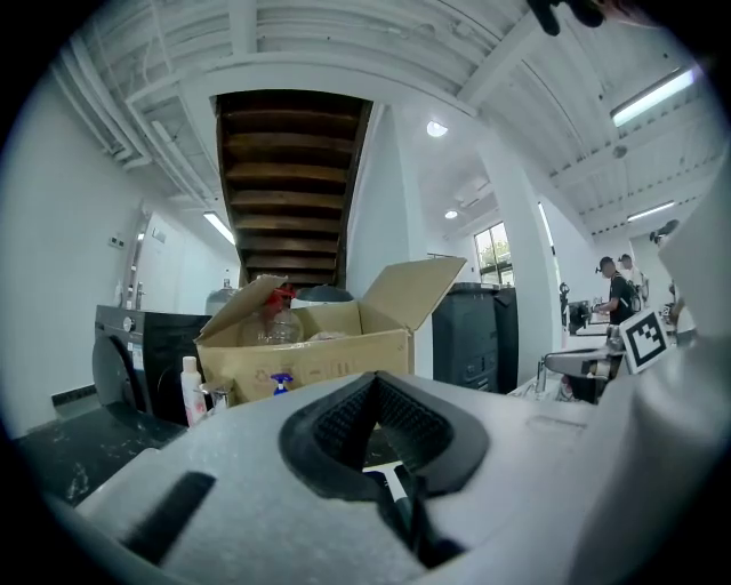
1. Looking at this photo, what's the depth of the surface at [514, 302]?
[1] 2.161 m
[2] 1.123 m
[2]
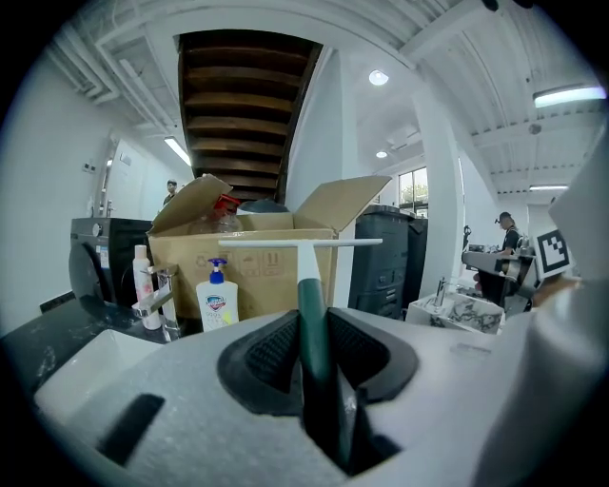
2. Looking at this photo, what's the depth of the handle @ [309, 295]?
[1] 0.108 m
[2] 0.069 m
[1]
